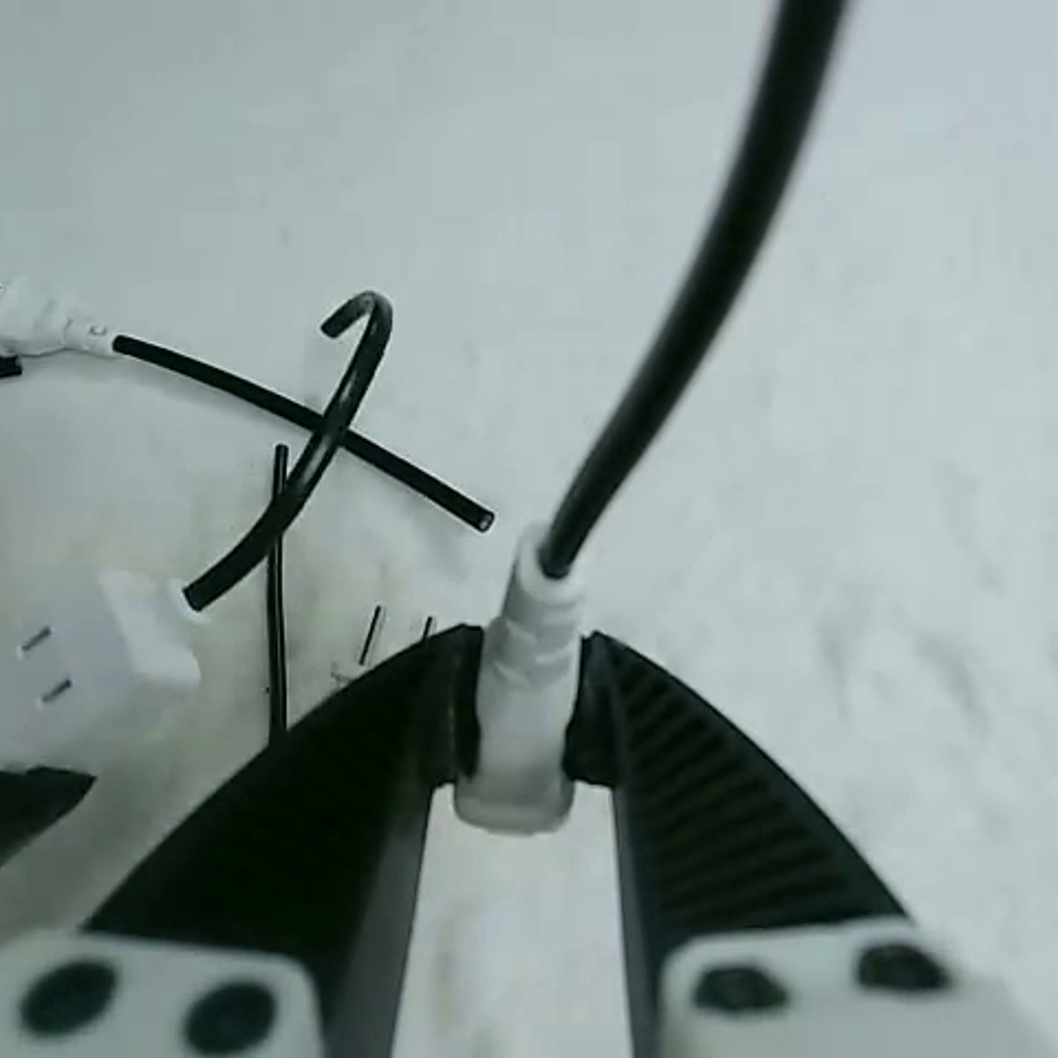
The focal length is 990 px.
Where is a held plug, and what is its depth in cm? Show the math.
Position in the image: (514, 746)
Endpoints: (479, 670), (576, 687)
Size in the image = √((576 - 479)² + (687 - 670)²) = 98 px
True size ≈ 1.3 cm
Depth = focal length · true size / size in the image = 990 · 1.3 / 98 = 13.1 cm
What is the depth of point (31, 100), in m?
0.338
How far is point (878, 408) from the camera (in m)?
0.252
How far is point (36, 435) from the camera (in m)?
0.281
